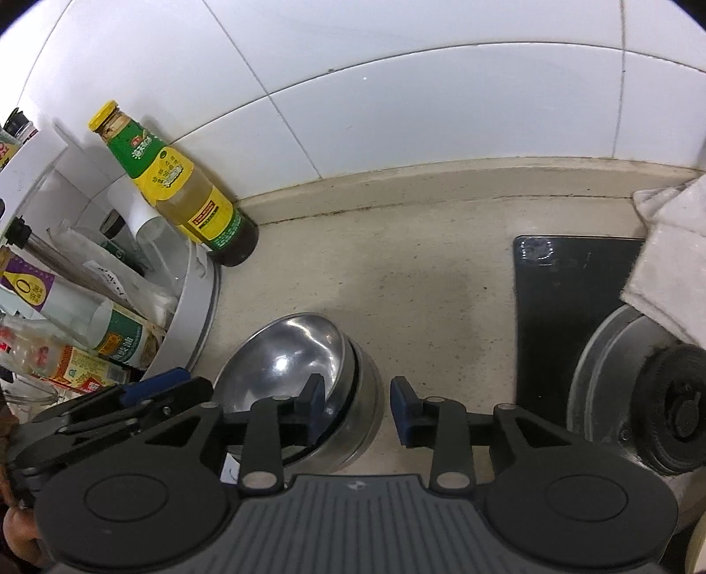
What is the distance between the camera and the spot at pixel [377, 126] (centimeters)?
About 28.7 centimeters from the camera.
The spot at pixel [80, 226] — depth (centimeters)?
42.8 centimeters or so.
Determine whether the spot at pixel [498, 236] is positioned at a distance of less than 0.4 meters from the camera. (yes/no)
yes
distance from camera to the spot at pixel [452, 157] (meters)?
The spot at pixel [452, 157] sits about 0.304 meters away.
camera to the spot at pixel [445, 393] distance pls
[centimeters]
25.1 centimeters from the camera.
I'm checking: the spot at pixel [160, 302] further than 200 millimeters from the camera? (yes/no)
yes
